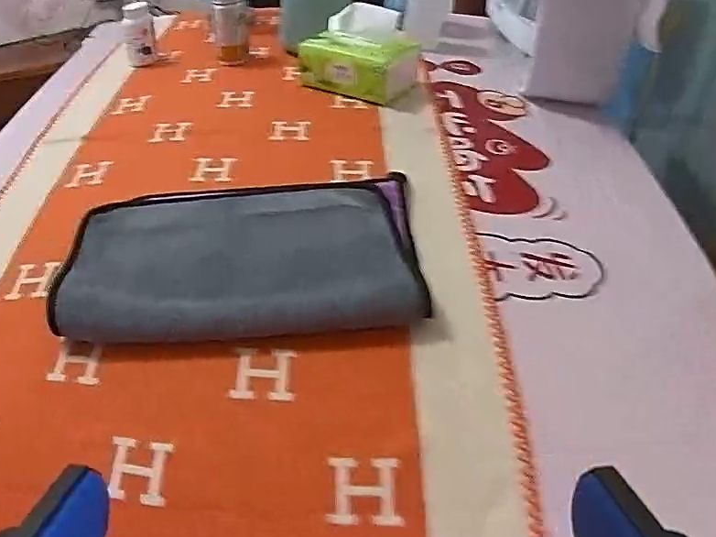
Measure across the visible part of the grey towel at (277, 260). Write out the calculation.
True size: about 30.0 cm
Opposite edges: (54, 281), (414, 248)
Size in pixels = sqrt((414 - 54)^2 + (281 - 248)^2) = 362 px
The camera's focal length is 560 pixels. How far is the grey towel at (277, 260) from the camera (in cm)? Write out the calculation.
Depth = focal length * true size / size in pixels = 560 * 30.0 / 362 = 46.4 cm
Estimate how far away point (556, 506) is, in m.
0.322
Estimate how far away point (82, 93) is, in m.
0.740
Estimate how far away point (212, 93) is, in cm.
71.4
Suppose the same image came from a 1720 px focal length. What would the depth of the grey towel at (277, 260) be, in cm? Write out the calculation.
Depth = focal length * true size / size in pixels = 1720 * 30.0 / 362 = 142.5 cm
